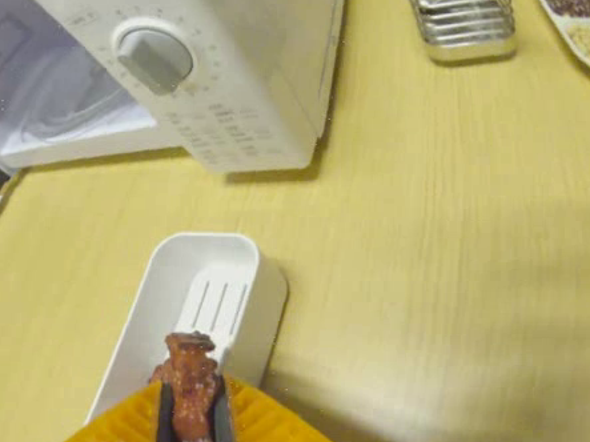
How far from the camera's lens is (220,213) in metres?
0.30

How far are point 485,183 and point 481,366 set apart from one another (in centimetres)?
11.9

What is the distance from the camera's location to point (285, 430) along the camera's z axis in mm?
111

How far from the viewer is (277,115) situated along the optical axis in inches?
8.91

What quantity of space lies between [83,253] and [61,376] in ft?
0.39

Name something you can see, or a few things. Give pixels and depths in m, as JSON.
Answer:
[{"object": "wooden table", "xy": [517, 260], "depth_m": 0.211}, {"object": "white slotted tray", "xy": [211, 293], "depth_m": 0.248}]

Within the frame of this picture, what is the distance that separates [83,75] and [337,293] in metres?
0.39

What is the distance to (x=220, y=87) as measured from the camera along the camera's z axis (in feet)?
0.69

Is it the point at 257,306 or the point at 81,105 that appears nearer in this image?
the point at 257,306

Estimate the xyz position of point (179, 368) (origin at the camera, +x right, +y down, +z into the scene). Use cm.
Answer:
(-3.8, 5.9, 13.7)

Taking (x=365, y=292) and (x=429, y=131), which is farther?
(x=429, y=131)

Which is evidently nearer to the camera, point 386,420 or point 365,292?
point 386,420

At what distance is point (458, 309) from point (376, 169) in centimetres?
11.6

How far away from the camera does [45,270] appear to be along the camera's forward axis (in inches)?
12.94

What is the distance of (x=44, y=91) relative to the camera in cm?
43.8

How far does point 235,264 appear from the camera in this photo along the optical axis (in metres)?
0.25

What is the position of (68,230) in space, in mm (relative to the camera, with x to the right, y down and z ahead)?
(-203, 11, 347)

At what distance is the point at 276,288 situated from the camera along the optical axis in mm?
224
